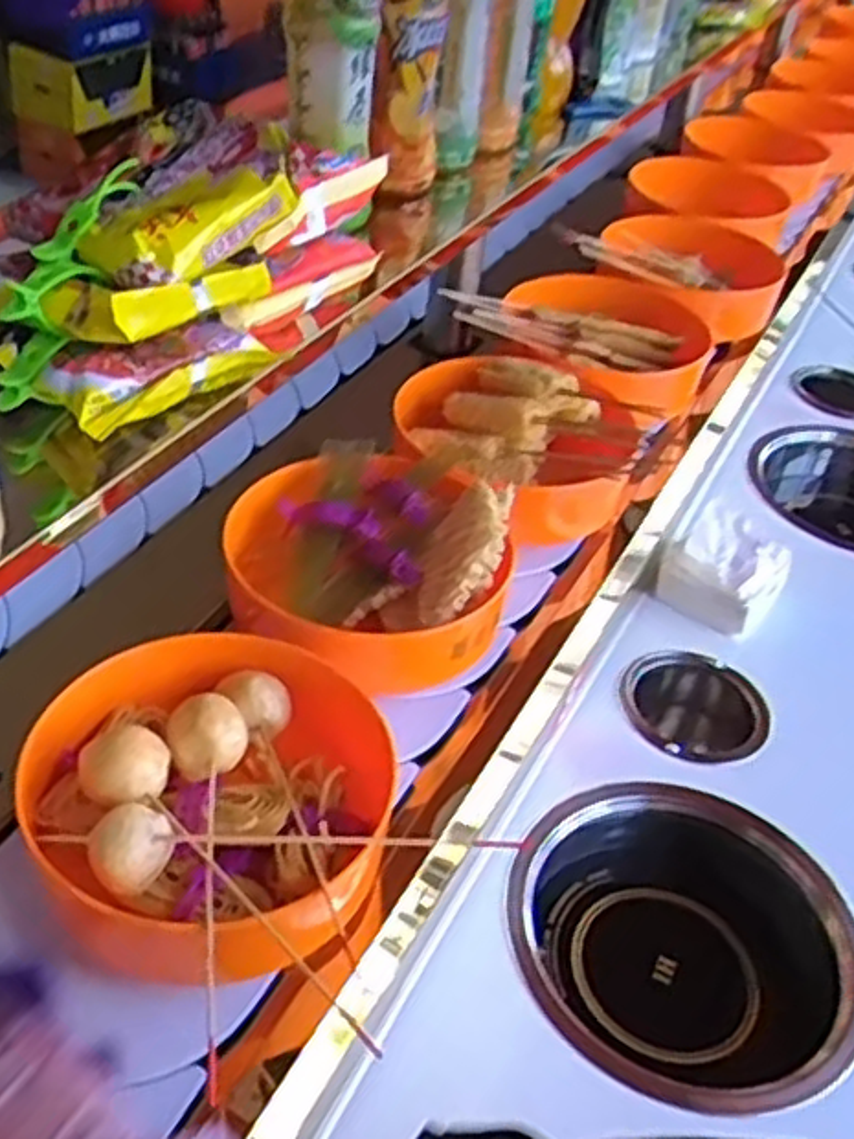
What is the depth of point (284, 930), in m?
0.552
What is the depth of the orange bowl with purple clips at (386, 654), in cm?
74.6
